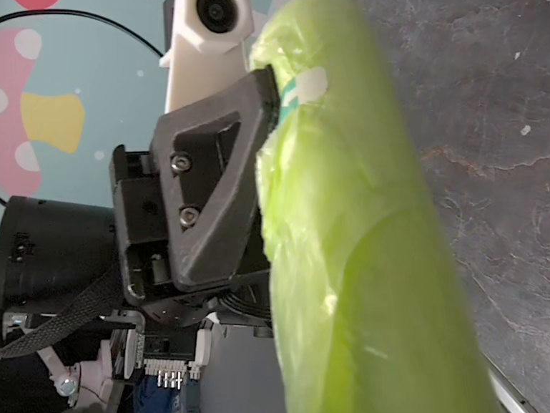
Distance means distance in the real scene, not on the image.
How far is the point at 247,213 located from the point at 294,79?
0.058 metres

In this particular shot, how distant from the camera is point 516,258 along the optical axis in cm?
33.7

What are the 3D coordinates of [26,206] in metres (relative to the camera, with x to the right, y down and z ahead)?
(-0.122, -0.001, 0.258)

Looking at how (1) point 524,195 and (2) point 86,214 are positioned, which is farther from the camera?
(1) point 524,195

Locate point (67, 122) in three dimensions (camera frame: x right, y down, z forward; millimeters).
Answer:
(-249, -99, 617)

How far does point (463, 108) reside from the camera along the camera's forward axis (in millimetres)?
401

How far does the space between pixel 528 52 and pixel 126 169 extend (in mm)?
305

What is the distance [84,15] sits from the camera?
22.28 inches

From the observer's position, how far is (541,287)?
0.317m

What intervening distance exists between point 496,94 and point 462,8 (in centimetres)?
9.6

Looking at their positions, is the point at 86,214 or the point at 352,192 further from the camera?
the point at 86,214

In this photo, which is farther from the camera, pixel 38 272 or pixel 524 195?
pixel 524 195

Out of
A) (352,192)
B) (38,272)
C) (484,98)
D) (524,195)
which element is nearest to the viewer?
(352,192)

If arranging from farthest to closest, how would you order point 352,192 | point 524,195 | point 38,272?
point 524,195 → point 38,272 → point 352,192

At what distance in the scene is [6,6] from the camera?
54.2cm

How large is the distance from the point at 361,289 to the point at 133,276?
141 millimetres

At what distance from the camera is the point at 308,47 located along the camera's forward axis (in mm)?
135

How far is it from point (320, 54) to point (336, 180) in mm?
40

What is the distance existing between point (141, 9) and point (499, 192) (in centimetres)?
45.1

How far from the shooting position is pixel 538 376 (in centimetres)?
31.2

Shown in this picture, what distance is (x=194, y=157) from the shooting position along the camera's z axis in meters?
0.197

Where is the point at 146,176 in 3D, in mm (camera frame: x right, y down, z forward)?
(-56, -14, 224)

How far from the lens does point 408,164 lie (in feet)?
0.379
